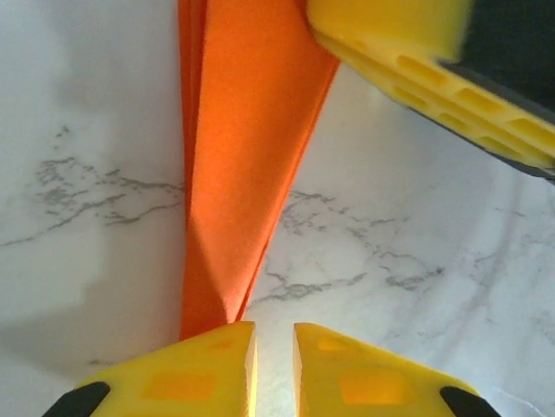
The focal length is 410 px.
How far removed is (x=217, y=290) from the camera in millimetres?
90

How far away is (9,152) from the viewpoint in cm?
6.5

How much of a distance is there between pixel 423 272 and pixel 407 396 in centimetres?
7.8

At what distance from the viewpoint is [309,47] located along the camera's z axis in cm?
9.1

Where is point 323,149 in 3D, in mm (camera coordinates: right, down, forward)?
(11, -14, 101)

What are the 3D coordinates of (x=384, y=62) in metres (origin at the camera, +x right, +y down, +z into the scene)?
(0.020, -0.028, 0.078)

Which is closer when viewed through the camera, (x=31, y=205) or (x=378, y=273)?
(x=31, y=205)

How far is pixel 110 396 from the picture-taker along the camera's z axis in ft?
0.194

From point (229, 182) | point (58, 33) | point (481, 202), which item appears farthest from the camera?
point (481, 202)

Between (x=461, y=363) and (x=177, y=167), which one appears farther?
(x=461, y=363)

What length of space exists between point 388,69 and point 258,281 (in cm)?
5.5

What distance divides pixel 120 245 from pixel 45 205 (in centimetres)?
1.5

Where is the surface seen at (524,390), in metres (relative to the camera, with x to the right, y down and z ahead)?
(0.125, 0.092, 0.204)

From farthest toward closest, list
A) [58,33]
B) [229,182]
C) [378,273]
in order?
1. [378,273]
2. [229,182]
3. [58,33]

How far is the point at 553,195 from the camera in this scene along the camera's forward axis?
17.8 cm

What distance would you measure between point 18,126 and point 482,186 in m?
0.139

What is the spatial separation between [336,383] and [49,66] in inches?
2.73

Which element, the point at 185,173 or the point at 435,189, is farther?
the point at 435,189

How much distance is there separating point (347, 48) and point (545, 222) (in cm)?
14.5

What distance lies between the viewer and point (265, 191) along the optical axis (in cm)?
9.2

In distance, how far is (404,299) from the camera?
13.2cm

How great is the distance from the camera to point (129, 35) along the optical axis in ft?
0.234

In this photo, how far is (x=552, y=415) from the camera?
235mm
